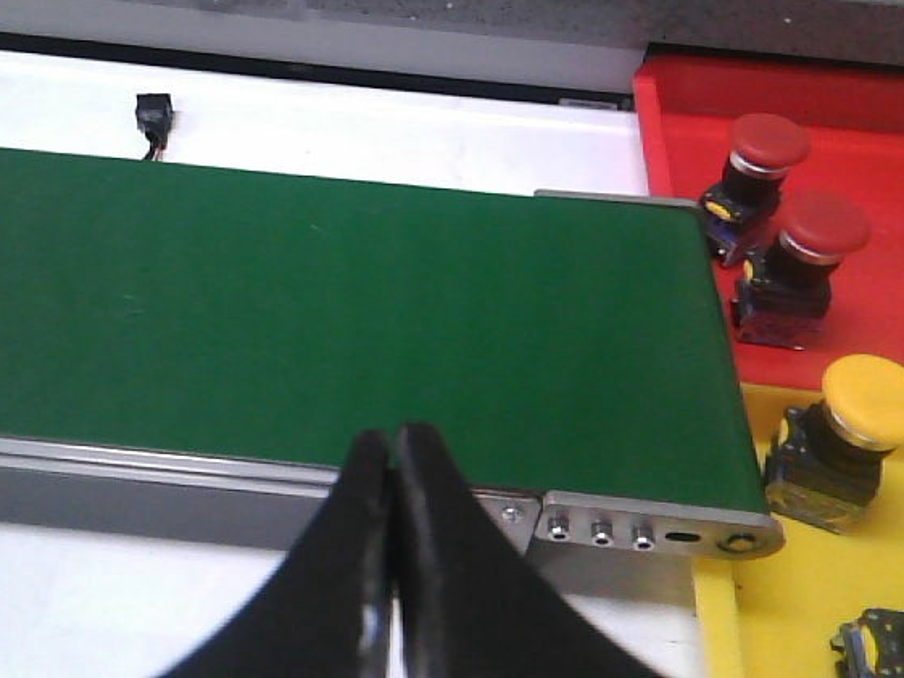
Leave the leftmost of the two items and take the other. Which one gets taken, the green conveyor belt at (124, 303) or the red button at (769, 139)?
the red button
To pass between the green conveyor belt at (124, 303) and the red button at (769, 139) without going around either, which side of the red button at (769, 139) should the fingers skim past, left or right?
left
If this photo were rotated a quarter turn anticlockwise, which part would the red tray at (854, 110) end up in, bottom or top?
top
